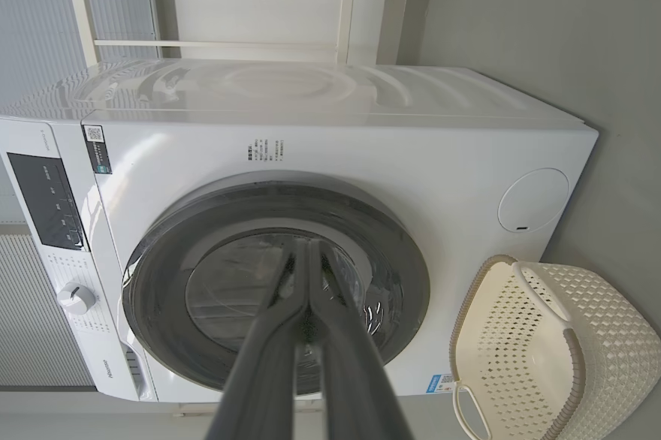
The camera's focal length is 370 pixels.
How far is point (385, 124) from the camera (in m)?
0.447
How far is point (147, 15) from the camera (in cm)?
105.4
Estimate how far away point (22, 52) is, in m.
1.069
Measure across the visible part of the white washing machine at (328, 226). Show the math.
Actual size: about 73.8 cm
Edges: (33, 234), (556, 221)
Size in pixels = sqrt((556 - 33)^2 + (234 - 221)^2) = 523 px
